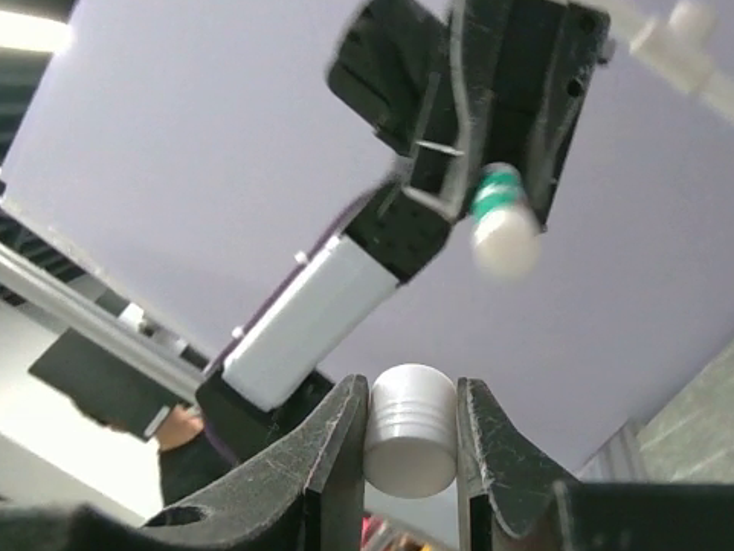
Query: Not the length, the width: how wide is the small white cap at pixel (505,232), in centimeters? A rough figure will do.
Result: 2 centimeters
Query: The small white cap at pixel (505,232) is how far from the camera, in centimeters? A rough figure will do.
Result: 19 centimeters
